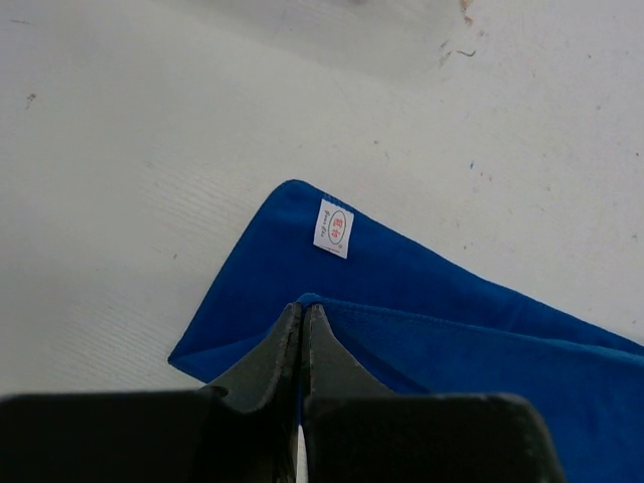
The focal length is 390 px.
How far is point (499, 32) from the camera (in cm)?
31.5
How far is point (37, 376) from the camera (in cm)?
22.4
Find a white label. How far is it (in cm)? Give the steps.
Position in the image: (334, 223)
Edge pixels: (329, 251), (338, 206)
Size in the image = √((338 - 329)² + (251 - 206)²) = 46 px
True size ≈ 3.1 cm
Distance = focal length × true size / size in the image = 390 × 3.1 / 46 = 26.3 cm
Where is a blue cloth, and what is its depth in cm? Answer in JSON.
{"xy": [533, 349], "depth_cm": 29.1}
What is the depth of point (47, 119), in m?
0.239
